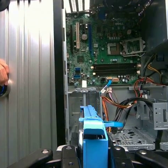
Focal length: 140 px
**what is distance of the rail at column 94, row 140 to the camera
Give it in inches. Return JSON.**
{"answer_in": 4.4}

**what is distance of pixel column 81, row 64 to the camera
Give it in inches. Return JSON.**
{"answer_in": 18.3}

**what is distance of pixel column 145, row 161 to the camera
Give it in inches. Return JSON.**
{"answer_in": 3.9}

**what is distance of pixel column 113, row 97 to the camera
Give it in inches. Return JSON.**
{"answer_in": 18.6}

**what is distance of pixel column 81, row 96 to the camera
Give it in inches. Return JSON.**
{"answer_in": 18.8}

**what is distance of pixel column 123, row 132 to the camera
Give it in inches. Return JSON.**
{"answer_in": 16.8}

